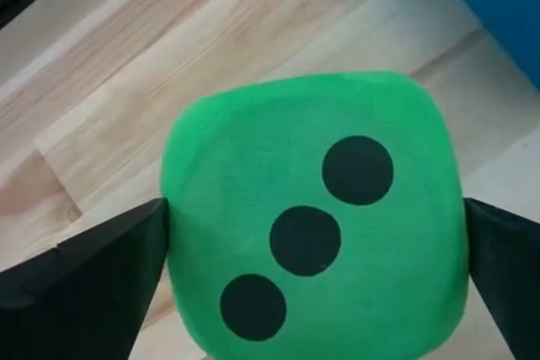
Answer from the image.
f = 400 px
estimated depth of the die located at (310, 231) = 4 in
